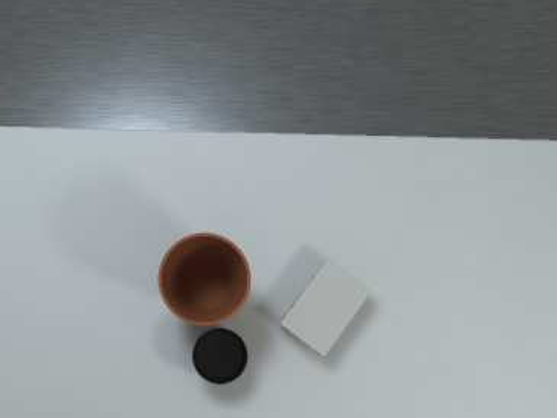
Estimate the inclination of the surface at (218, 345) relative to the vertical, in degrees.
90
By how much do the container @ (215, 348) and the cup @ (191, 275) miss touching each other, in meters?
0.011
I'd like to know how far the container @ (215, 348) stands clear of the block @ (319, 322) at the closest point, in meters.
0.040
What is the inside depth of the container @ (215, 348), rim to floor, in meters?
0.035
